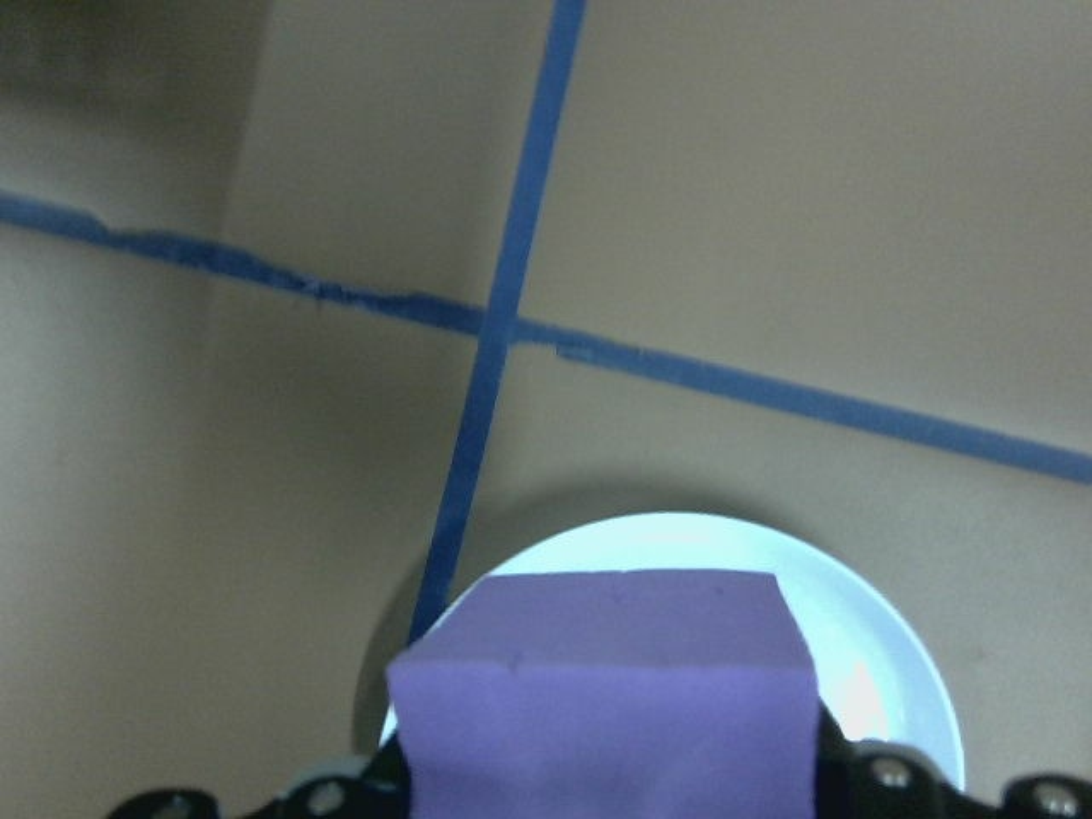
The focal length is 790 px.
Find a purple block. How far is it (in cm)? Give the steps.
Location: (604, 695)
Opposite edges: (391, 694), (816, 694)
Size in pixels = 816 - 391 = 425 px
True size ≈ 6.4 cm
Distance = focal length · true size / size in pixels = 790 · 6.4 / 425 = 11.9 cm
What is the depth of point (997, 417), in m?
0.257
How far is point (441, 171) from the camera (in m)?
0.254
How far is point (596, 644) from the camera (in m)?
0.127
